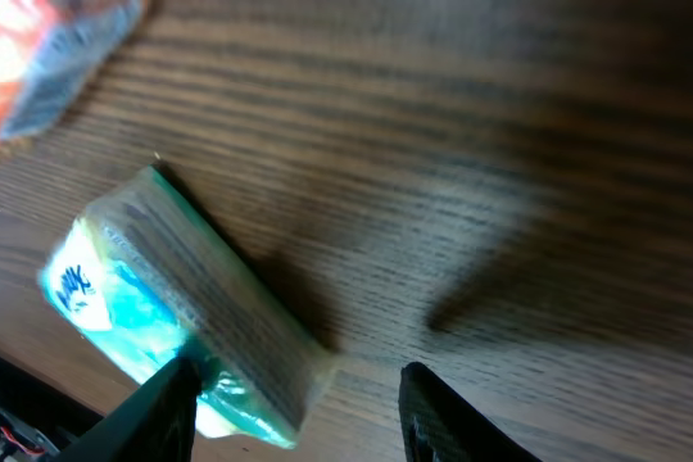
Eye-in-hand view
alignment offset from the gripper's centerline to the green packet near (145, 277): Left 0.035 metres / up 0.024 metres.
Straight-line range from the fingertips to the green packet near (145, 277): 0.043 metres.
